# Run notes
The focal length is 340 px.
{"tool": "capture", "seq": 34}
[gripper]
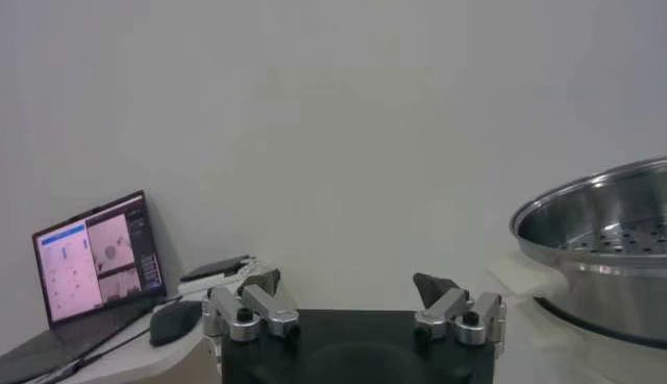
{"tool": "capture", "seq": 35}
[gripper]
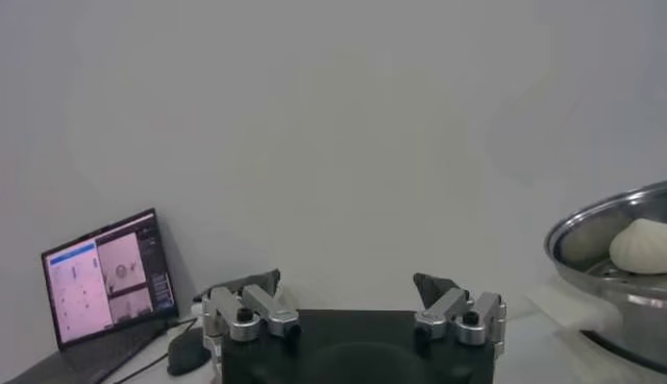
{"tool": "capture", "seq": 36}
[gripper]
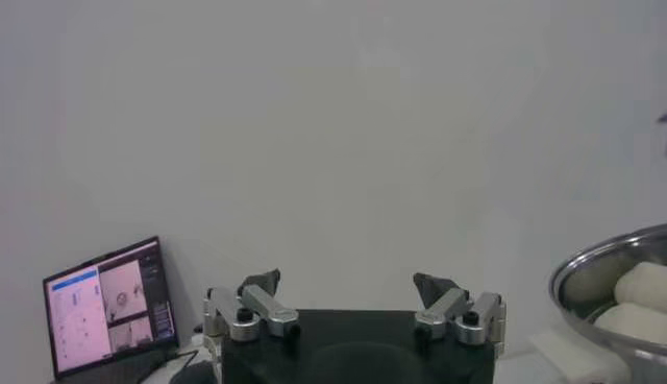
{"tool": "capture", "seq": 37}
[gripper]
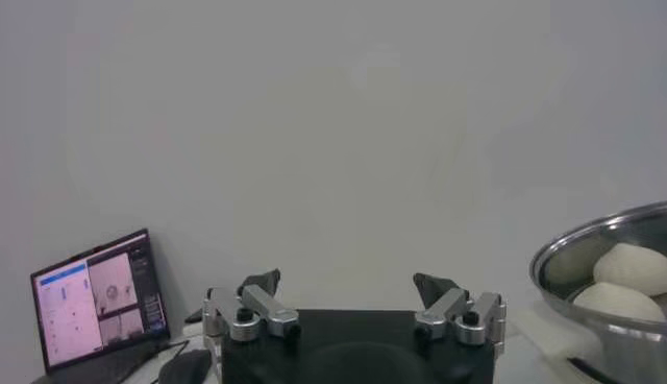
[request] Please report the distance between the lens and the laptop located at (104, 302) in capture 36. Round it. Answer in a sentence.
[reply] Measured from the camera, the laptop located at (104, 302) in capture 36 is 79 centimeters away.
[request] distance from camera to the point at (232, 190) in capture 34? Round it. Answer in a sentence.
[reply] The distance from the camera to the point at (232, 190) in capture 34 is 76 centimeters.
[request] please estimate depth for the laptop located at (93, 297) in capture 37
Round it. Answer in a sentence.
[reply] The depth of the laptop located at (93, 297) in capture 37 is 79 centimeters.
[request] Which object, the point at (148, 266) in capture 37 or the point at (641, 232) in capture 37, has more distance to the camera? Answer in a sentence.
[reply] From the camera's viewpoint, the farther of the point at (148, 266) in capture 37 and the point at (641, 232) in capture 37 is the point at (148, 266) in capture 37.
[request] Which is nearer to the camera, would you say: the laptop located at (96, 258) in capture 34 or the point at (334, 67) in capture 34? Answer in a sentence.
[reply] From the camera's viewpoint, the closer of the laptop located at (96, 258) in capture 34 and the point at (334, 67) in capture 34 is the point at (334, 67) in capture 34.
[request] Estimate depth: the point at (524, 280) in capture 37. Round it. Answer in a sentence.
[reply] The camera sees the point at (524, 280) in capture 37 at a depth of 64 centimeters.
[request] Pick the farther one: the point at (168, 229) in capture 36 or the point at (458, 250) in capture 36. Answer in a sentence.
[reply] Depth comparison of the point at (168, 229) in capture 36 and the point at (458, 250) in capture 36: the farther is the point at (168, 229) in capture 36.
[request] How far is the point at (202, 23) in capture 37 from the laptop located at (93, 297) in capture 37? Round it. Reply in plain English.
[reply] Straight-line distance, the point at (202, 23) in capture 37 to the laptop located at (93, 297) in capture 37: 67 centimeters.
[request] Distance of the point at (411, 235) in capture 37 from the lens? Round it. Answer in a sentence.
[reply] The point at (411, 235) in capture 37 appears at a camera distance of 67 centimeters.
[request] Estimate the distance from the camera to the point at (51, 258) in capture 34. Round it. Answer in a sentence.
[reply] From the lens, the point at (51, 258) in capture 34 is about 85 centimeters away.
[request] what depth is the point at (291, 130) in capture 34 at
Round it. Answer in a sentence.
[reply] The distance between the lens and the point at (291, 130) in capture 34 is 71 centimeters.
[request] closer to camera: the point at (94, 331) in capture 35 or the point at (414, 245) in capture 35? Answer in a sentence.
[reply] Of the two, the point at (94, 331) in capture 35 and the point at (414, 245) in capture 35, the one nearest the camera is the point at (414, 245) in capture 35.
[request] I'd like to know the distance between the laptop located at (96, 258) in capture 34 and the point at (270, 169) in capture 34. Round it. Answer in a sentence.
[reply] Between the laptop located at (96, 258) in capture 34 and the point at (270, 169) in capture 34, the distance is 49 centimeters.
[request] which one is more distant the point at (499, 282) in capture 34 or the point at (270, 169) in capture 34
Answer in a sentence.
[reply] Seen from the camera, of the point at (499, 282) in capture 34 and the point at (270, 169) in capture 34 the further one is the point at (270, 169) in capture 34.
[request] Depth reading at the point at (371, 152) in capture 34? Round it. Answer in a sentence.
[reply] The camera sees the point at (371, 152) in capture 34 at a depth of 68 centimeters.
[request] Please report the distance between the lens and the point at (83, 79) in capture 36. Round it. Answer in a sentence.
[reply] The range from the camera to the point at (83, 79) in capture 36 is 81 centimeters.
